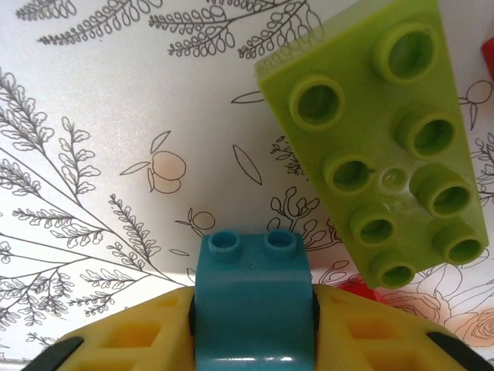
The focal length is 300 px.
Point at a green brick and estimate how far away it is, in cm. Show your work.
Location: (360, 94)
Opposite edges: (305, 171), (461, 114)
Apparent size = sqrt((461 - 305)^2 + (171 - 114)^2) = 166 px
Actual size: about 3.1 cm
Distance from the camera = focal length * actual size / apparent size = 300 * 3.1 / 166 = 5.6 cm
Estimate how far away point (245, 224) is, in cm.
9.3
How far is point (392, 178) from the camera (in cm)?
6.3
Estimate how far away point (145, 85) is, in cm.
7.2
